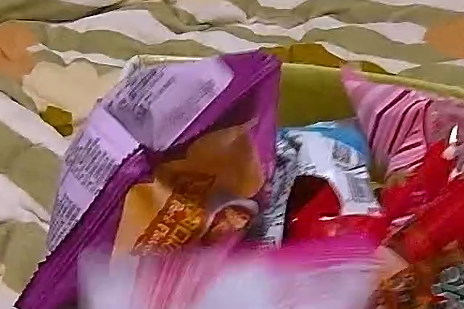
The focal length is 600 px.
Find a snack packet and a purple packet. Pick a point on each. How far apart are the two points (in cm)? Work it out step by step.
Snack packet: at (141, 181), depth ≈ 22.6 cm
Purple packet: at (158, 109), depth ≈ 22.4 cm
Gap across the image ≈ 2.8 cm
Depth gap = 22.6 - 22.4 = 0.2 cm
Total distance = √(gap across the image² + depth gap²) = √(2.8² + 0.2²) = 2.8 cm
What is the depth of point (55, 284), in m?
0.22
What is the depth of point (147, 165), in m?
0.23
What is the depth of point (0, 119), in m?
0.70
